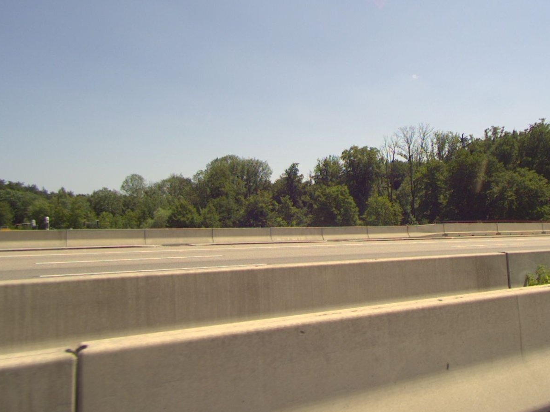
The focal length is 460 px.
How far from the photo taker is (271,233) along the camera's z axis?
2627 centimetres

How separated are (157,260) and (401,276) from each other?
31.2ft

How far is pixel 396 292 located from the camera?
204 inches

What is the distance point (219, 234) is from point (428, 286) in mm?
19976

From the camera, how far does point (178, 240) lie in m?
23.7

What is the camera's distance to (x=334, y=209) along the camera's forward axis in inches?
3073

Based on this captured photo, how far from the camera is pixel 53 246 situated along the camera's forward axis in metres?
8.86

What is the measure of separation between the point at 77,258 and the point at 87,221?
2.27ft

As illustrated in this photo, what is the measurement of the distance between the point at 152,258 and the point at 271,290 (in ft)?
35.0

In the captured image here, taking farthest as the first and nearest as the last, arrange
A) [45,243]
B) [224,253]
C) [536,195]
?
[536,195] > [224,253] > [45,243]

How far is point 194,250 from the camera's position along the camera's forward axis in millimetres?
17741

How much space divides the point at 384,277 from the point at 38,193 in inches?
266

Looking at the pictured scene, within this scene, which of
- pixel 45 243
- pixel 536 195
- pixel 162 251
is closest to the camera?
pixel 45 243

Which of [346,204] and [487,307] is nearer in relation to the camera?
[487,307]

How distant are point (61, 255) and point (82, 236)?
480 millimetres

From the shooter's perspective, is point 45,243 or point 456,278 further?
point 45,243

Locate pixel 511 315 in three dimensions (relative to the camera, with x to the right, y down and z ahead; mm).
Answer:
(1751, 776, 3300)

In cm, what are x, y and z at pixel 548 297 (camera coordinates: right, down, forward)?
(218, 70, 353)

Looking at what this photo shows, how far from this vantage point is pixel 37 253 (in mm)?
8396

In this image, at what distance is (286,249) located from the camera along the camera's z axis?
57.8 ft

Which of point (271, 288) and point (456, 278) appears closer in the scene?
point (271, 288)

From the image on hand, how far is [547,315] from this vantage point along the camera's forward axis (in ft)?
11.6

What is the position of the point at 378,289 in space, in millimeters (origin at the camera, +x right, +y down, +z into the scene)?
(1162, 896, 5056)
